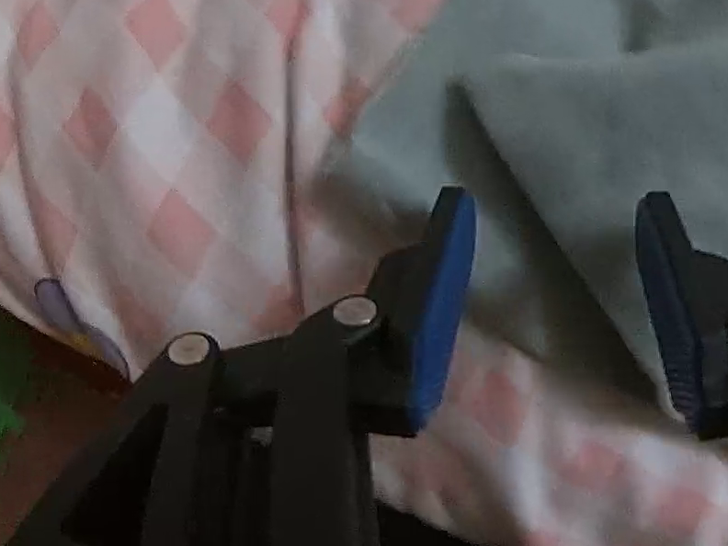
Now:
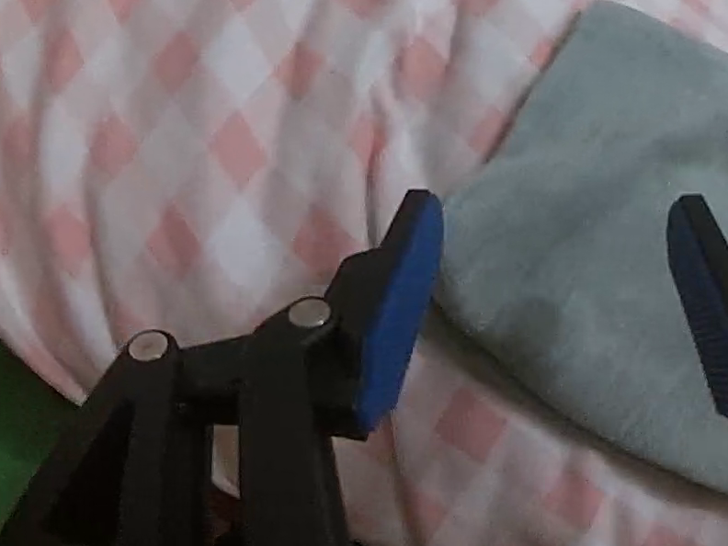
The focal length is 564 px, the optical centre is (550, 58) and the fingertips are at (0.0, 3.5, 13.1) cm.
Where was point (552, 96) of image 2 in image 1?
out of view
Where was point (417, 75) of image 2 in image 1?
out of view
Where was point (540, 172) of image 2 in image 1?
[468, 48]
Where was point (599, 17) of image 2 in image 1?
out of view
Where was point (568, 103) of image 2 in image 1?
out of view
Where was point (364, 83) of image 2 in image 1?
out of view
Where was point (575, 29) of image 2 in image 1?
out of view
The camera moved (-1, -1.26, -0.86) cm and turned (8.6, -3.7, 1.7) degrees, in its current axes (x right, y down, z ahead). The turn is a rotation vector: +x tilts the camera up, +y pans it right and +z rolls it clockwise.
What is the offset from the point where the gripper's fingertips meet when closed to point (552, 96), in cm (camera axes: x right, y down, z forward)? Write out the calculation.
Match in image 1: out of view, so can't triangulate
Estimated depth ≈ 18.0 cm
Right of the camera = (x − centre x) × depth / focal length = (552 − 550) × 18.0 / 564 = 0.1 cm
Down from the camera = (y − centre y) × depth / focal length = (96 − 58) × 18.0 / 564 = 1.2 cm
Offset = (right, down, depth) − fingertips = (0.1, 1.2, 18.0) − (0.0, 3.5, 13.1) = (0.1, -2.3, 4.9) cm
Between the fingers? no
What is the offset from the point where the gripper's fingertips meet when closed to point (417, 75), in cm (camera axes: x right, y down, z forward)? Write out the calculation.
Match in image 1: out of view, so can't triangulate
Estimated depth ≈ 17.5 cm
Right of the camera = (x − centre x) × depth / focal length = (417 − 550) × 17.5 / 564 = -4.1 cm
Down from the camera = (y − centre y) × depth / focal length = (75 − 58) × 17.5 / 564 = 0.5 cm
Offset = (right, down, depth) − fingertips = (-4.1, 0.5, 17.5) − (0.0, 3.5, 13.1) = (-4.1, -3.0, 4.4) cm
Between the fingers? no
